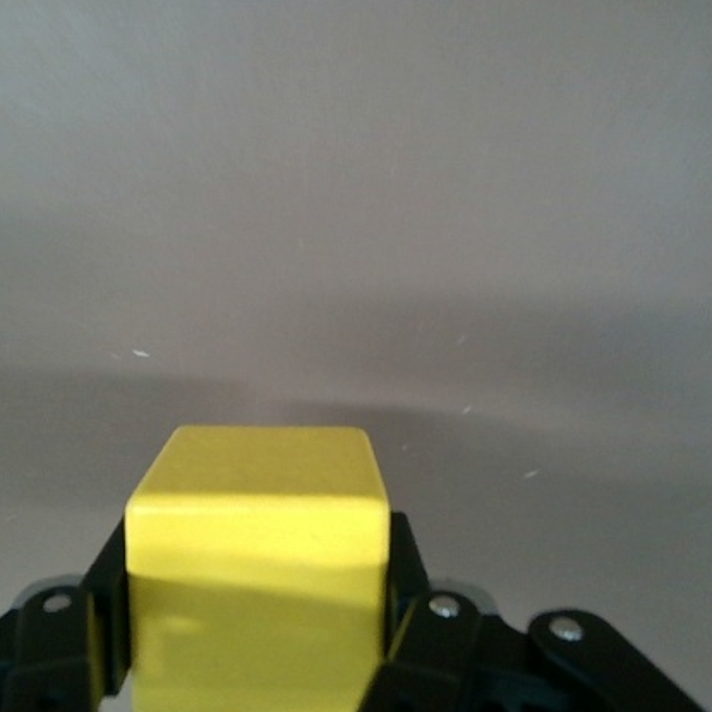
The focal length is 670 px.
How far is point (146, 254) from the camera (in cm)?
23.6
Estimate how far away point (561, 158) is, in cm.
22.6
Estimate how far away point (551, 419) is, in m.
0.24
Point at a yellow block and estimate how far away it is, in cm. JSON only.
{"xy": [259, 525], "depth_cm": 12.9}
